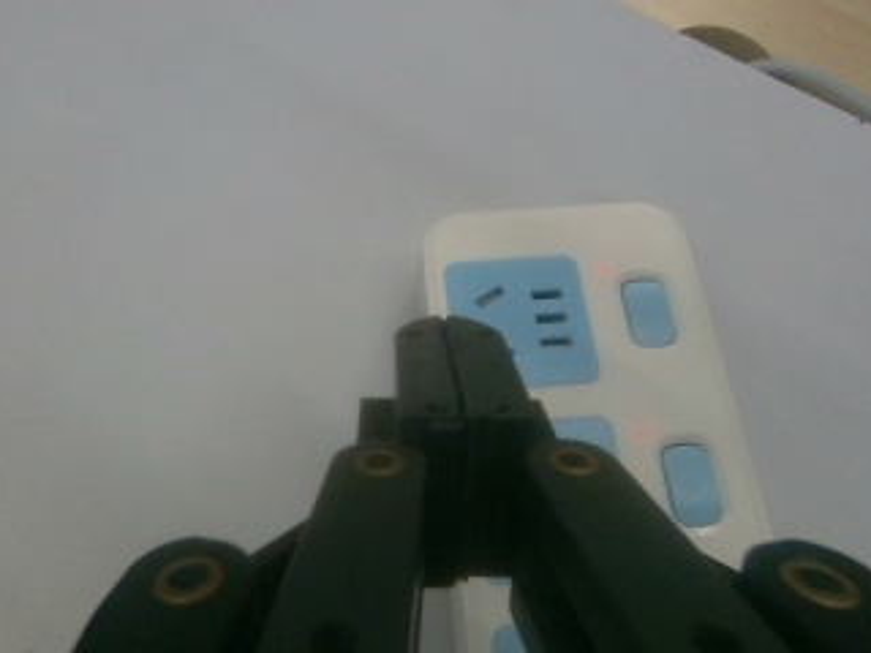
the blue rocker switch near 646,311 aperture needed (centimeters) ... 1.1
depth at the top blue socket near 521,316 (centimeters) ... 14.6
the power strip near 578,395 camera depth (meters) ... 0.140
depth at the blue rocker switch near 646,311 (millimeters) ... 148
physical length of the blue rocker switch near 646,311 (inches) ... 0.7
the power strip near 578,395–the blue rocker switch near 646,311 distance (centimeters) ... 2.9
